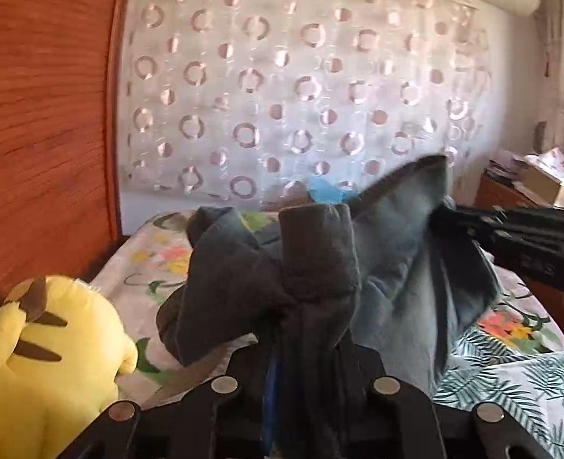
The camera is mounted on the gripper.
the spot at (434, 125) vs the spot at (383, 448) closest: the spot at (383, 448)
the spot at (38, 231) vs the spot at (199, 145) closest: the spot at (38, 231)
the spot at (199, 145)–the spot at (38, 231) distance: 4 ft
